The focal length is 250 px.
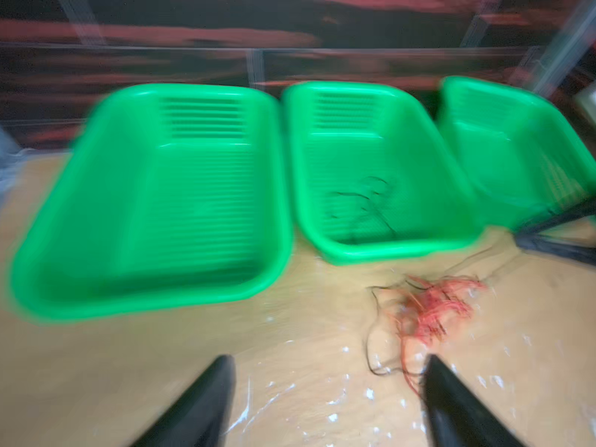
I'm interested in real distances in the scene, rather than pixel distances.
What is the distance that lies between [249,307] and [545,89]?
2.886 ft

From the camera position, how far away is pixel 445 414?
70 mm

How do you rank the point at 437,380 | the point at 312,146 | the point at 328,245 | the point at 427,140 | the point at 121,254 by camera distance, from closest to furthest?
the point at 437,380, the point at 328,245, the point at 121,254, the point at 427,140, the point at 312,146

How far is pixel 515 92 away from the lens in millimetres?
545

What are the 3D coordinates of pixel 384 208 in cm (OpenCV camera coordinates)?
(16.0, -2.6, 44.7)

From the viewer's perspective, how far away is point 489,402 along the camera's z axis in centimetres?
28.6

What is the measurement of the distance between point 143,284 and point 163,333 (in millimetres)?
71

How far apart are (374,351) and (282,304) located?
0.136 meters

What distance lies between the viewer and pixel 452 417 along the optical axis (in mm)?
66

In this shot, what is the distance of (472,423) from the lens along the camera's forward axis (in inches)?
2.28

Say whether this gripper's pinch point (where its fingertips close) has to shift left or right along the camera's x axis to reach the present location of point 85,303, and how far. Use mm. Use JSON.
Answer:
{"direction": "left", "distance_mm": 202}

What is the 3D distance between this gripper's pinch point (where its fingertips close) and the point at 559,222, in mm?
237

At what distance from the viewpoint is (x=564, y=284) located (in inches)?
14.90

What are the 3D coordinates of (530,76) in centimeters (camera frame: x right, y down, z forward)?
(61.0, -36.2, 60.2)

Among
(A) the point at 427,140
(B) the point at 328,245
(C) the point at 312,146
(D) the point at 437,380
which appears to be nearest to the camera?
(D) the point at 437,380

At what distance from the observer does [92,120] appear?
15.51 inches

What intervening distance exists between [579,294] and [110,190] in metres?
0.750

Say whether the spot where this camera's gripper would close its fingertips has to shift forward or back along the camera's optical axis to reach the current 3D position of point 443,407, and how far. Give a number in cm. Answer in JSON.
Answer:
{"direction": "back", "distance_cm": 2.1}

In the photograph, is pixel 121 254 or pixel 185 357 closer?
pixel 185 357

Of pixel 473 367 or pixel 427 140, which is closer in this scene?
pixel 473 367

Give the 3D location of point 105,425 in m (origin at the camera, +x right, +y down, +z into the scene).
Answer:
(-0.196, 0.195, 0.279)

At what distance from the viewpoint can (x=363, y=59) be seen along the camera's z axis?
48.9 centimetres

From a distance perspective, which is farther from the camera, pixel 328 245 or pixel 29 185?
pixel 29 185

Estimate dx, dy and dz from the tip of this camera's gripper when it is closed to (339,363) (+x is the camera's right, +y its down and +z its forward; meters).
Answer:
(0.044, 0.114, 0.218)

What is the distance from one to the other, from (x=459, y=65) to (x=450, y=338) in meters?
0.551

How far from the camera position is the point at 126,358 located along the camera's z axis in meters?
0.313

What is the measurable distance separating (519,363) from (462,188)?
24.1 cm
